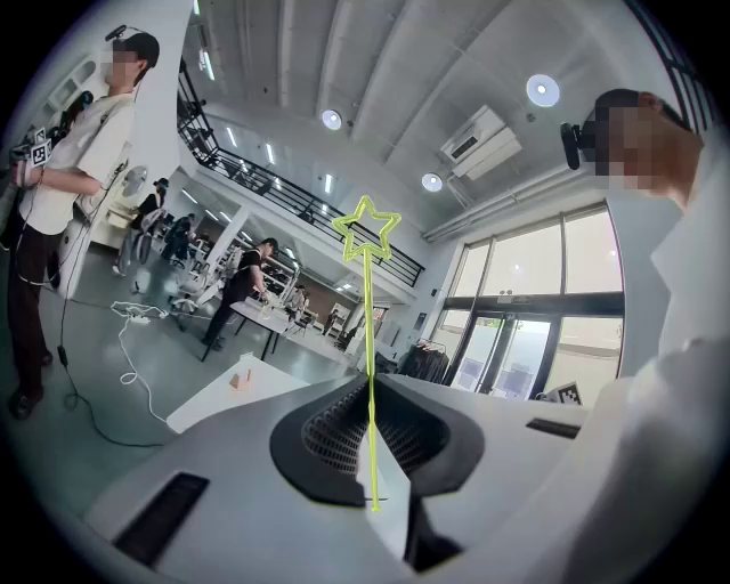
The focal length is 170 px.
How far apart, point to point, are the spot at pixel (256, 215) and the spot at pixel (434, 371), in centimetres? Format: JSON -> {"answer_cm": 537.9}
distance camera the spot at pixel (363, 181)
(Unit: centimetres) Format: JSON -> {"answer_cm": 492.5}
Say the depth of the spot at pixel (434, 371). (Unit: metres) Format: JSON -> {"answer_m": 2.888}
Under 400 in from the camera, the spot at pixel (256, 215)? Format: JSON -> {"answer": true}
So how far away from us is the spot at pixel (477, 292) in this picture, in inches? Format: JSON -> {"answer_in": 128.9}
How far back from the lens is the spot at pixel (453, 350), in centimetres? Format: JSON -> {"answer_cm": 322.1}
